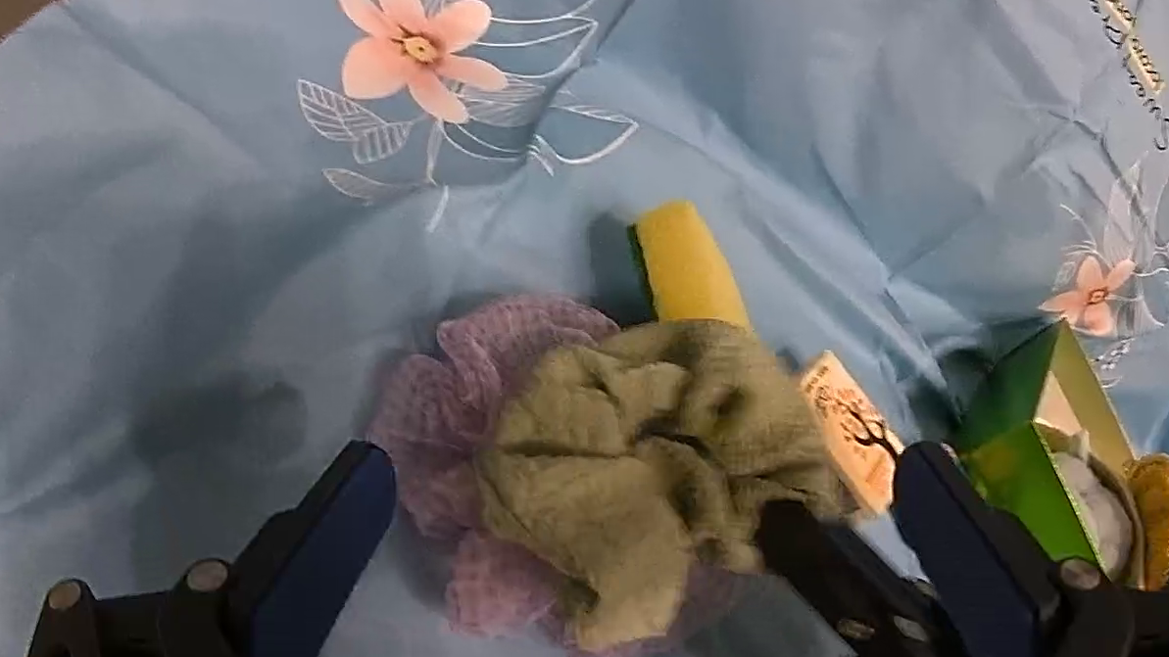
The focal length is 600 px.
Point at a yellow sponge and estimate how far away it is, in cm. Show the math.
Location: (691, 263)
Endpoints: (647, 286), (726, 260)
Apparent size = √((726 − 647)² + (286 − 260)²) = 83 px
True size ≈ 3.1 cm
Distance from the camera = focal length × true size / apparent size = 600 × 3.1 / 83 = 22.4 cm
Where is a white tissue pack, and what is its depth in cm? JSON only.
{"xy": [852, 430], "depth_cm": 25.8}
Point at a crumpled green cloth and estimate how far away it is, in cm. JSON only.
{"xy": [642, 420], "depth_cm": 14.5}
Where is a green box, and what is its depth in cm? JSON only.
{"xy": [1034, 449], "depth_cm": 26.4}
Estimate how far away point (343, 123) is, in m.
0.24
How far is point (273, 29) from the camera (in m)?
0.22
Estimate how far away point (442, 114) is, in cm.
27.2
